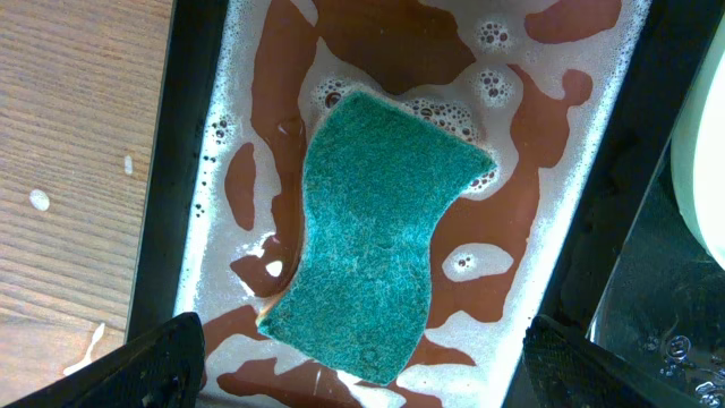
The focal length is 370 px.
<question>Is the surface at column 313, row 205 in excess of 210 mm from the lens?</question>
<answer>No.</answer>
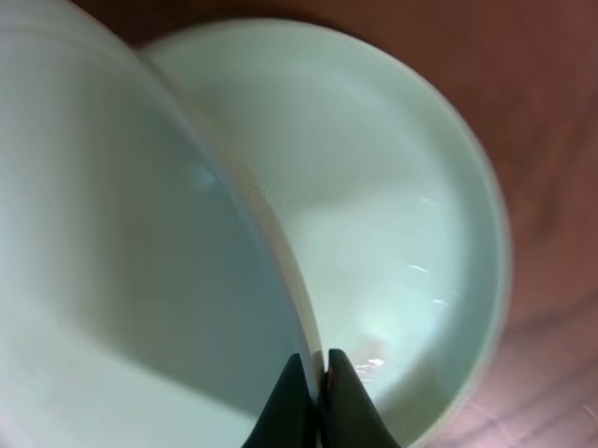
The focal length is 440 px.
<question>Is the surface at column 254, row 432 in excess of 30 mm from the lens?</question>
<answer>Yes.</answer>
